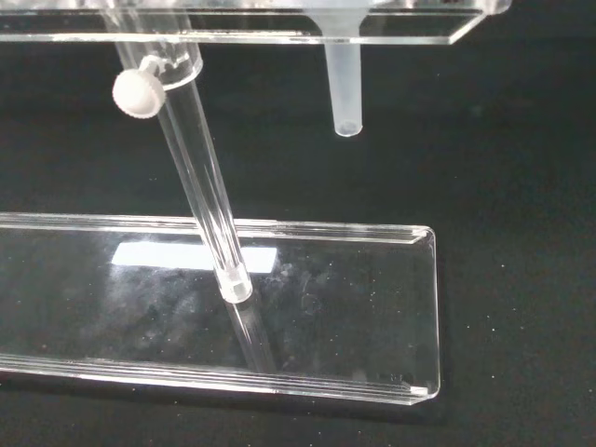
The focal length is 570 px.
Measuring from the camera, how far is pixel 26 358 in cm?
27.7

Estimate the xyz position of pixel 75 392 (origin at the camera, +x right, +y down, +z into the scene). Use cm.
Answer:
(-10.3, 7.8, 26.4)

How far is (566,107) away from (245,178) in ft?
0.683

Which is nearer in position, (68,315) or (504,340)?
(504,340)

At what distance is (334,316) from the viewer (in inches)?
10.85

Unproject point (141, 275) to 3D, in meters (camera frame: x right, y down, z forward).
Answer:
(-0.085, 0.027, 0.303)

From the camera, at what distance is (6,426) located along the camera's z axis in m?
0.257

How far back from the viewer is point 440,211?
0.316 metres

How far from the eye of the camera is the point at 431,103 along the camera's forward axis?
0.379m

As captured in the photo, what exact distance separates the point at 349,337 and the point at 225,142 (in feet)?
0.548

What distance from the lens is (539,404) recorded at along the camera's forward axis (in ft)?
0.791

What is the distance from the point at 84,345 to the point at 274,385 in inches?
3.80

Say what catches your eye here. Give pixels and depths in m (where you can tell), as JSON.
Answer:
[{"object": "base plate", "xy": [354, 298], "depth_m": 0.281}, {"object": "stem", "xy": [344, 88], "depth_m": 0.186}, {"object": "white knob", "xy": [141, 91], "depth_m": 0.157}, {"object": "shelf", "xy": [400, 28], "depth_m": 0.125}, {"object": "clear post", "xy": [200, 196]}]

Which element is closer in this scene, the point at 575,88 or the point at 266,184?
the point at 266,184

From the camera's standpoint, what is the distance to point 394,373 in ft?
0.834

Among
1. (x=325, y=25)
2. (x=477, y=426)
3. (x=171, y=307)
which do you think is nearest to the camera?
(x=325, y=25)

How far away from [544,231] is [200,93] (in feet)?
0.814

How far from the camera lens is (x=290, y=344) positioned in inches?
10.55
